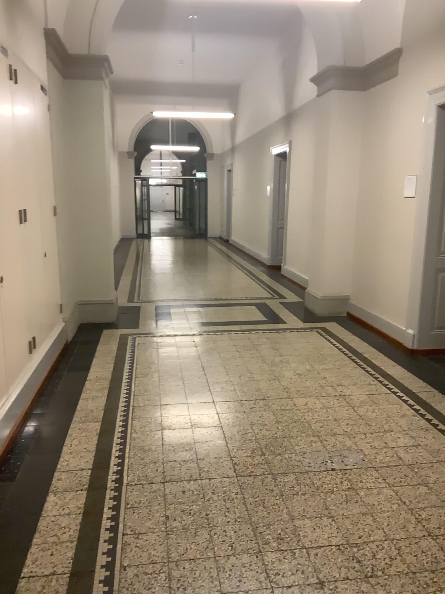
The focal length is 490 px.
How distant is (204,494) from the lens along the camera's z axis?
256cm

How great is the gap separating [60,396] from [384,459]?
2335 mm

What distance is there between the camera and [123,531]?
7.48 feet

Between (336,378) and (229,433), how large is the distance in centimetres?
136

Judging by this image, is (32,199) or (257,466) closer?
(257,466)

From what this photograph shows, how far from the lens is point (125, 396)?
3.76m

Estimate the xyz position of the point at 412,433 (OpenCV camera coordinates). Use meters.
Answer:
(1.25, 0.94, 3.22)

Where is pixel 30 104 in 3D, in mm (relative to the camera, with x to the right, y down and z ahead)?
(-1488, -1445, 3834)

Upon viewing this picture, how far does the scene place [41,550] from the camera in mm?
2143

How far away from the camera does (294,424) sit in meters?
3.36

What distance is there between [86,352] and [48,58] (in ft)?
9.27

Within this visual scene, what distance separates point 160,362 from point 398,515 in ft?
8.43

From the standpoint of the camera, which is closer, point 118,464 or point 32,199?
point 118,464

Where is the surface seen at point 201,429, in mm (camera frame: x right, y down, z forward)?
(-132, 919, 3270)

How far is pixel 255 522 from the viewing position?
2.35 meters

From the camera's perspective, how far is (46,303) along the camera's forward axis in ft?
14.4

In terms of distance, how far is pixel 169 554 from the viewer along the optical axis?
2135 millimetres

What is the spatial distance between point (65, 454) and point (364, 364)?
2762 millimetres

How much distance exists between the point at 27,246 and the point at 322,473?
255cm

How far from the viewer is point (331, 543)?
2.21 metres
